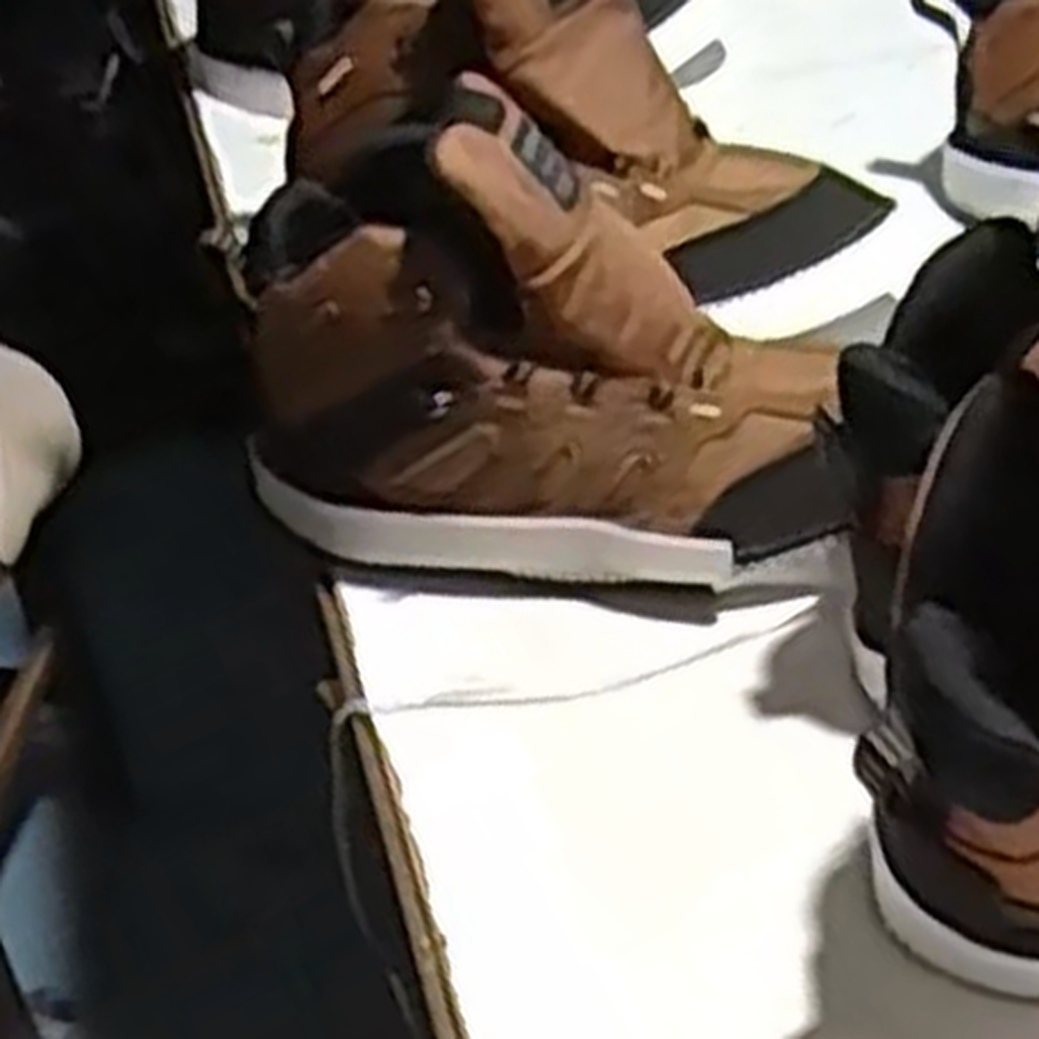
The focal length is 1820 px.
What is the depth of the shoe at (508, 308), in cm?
65.3
